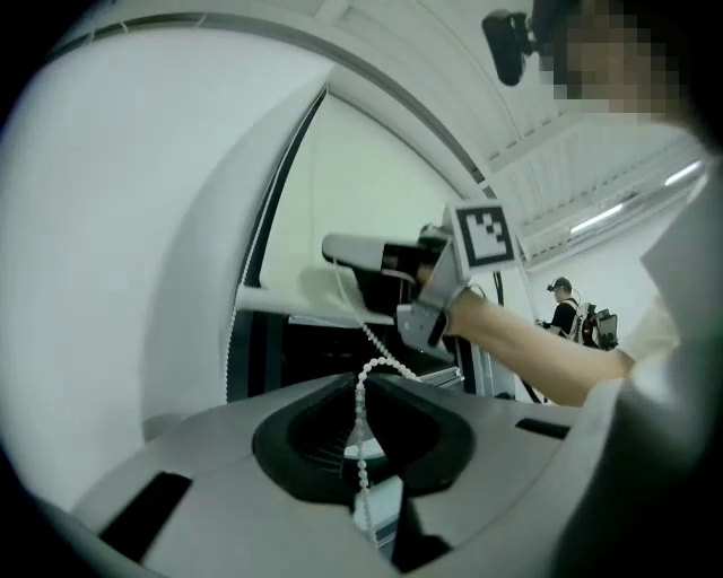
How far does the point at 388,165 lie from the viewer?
0.655 m

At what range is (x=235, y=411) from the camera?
0.159 ft

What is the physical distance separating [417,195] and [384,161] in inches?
8.46

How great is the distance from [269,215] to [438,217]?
2.558 ft

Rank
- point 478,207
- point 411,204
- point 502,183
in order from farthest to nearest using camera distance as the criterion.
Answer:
point 502,183 → point 411,204 → point 478,207

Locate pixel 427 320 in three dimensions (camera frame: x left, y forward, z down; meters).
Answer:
(-0.065, 0.156, 0.029)

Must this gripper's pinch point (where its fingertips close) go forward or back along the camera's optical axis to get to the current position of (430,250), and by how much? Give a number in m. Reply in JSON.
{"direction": "forward", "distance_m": 0.031}

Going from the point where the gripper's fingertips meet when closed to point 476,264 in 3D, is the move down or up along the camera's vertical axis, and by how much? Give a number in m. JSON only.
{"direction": "up", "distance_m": 0.074}

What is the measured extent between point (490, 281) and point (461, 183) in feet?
2.834

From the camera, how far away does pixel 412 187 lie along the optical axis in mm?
716

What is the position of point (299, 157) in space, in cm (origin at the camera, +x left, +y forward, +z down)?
(17.0, 39.2, -37.2)

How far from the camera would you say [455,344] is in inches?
22.61

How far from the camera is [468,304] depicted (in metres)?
0.154

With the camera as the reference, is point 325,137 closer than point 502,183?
Yes

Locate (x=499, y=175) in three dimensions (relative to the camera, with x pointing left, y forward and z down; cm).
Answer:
(-125.2, 109.9, -102.8)

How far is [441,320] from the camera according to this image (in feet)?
0.504

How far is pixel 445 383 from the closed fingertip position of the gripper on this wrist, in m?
0.534

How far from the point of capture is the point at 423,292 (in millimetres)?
148

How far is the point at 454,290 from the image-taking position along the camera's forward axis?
0.138 meters

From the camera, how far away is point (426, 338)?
0.158m

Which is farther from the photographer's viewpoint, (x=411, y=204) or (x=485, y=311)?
(x=411, y=204)

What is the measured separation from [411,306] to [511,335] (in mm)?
113

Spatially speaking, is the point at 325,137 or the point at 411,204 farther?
the point at 411,204

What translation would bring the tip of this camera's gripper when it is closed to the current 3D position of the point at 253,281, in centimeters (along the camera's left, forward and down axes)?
(18.3, 14.2, -6.6)

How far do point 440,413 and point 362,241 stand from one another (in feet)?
0.485

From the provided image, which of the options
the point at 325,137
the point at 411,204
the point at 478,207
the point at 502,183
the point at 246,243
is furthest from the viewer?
the point at 502,183

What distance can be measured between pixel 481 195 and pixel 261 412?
192.9cm
